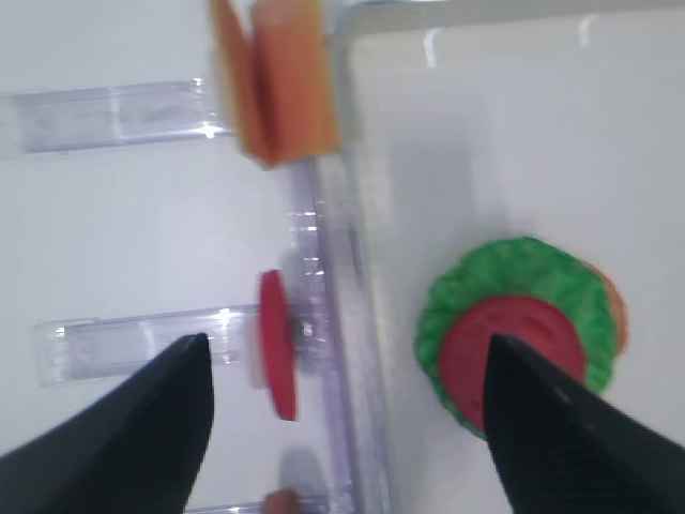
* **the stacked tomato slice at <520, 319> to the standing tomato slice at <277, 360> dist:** 144 mm.
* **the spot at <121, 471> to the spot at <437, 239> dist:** 269 mm.
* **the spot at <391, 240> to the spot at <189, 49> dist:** 167 mm.
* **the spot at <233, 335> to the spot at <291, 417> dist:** 78 mm.
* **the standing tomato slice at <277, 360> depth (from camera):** 249 mm.
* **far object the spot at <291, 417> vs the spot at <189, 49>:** The spot at <189, 49>.
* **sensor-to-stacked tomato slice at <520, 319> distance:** 303 mm.
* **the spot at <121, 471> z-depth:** 77 mm.
